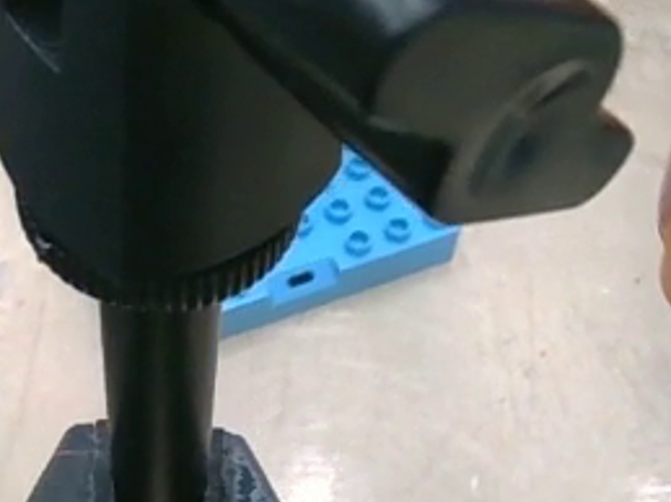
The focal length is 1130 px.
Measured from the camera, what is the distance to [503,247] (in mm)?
447

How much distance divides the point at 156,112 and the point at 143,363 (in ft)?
0.10

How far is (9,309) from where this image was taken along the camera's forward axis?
1.338 ft

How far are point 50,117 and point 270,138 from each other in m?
0.02

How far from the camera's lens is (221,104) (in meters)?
0.08

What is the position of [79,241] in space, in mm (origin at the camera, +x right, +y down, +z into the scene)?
(-20, -1, 85)

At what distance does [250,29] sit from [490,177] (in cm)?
1.8

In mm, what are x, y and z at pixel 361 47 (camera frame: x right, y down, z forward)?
(1, -11, 63)

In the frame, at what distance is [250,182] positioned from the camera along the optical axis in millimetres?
82

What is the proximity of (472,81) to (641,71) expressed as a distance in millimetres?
464

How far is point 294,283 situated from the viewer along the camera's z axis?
41.3 centimetres

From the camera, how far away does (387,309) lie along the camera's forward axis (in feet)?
1.39

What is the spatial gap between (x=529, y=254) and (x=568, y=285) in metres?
0.02

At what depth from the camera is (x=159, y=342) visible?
9.6 cm

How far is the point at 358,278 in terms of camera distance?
16.52 inches

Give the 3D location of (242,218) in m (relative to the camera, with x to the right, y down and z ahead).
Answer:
(-0.007, -0.002, 0.085)

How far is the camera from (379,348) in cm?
41.4
